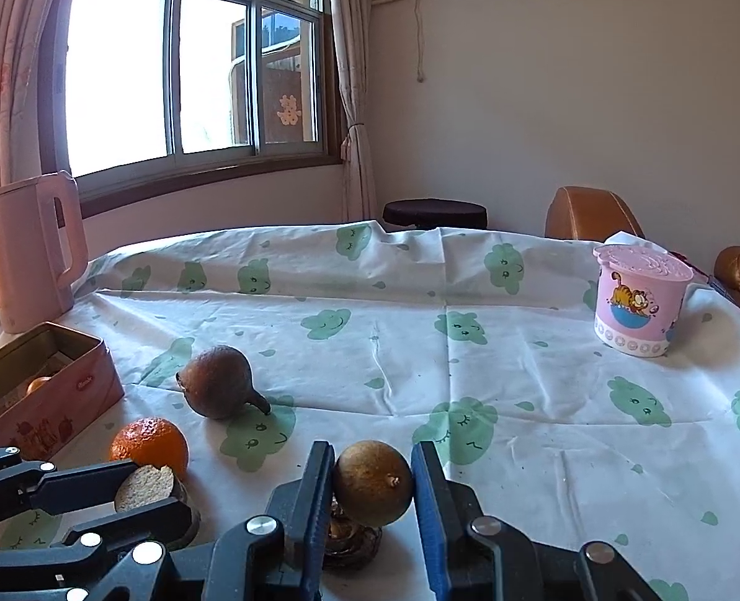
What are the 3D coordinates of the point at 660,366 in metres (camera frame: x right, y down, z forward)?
(0.262, 0.049, 0.267)

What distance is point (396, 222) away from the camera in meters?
2.10

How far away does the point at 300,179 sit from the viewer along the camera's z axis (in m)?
2.05

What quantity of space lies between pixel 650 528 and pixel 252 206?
1.88 meters

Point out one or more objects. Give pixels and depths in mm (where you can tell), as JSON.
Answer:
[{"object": "pink lidded cup", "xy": [641, 308], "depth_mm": 271}, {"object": "pink kettle", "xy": [32, 249]}, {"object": "round brown fruit", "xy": [371, 485], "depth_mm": 99}]

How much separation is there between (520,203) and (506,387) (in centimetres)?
229.1

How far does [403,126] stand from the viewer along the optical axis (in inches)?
94.58

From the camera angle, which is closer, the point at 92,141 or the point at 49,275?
the point at 49,275

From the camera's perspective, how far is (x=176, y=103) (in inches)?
51.44

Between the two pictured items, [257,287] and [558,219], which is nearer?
[257,287]

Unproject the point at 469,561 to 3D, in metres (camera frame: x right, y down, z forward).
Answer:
(0.021, 0.054, 0.064)

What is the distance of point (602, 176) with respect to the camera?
1.95m

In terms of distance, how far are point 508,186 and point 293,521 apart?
8.157 ft

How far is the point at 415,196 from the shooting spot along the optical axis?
8.312ft

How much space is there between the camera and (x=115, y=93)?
1.07 m

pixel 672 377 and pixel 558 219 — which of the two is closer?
pixel 672 377

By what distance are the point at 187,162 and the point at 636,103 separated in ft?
8.09

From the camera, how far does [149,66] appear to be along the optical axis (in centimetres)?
116.7
